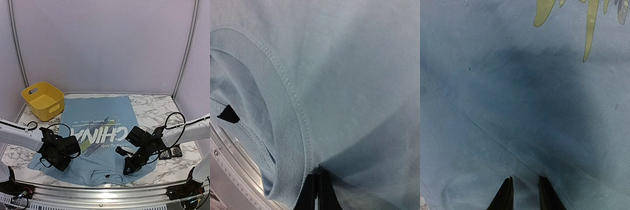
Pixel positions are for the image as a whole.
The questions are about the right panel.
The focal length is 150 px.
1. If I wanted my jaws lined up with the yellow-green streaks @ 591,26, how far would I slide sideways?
3.2 centimetres right.
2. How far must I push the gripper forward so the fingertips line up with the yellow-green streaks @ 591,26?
The yellow-green streaks @ 591,26 is 1.0 centimetres ahead.
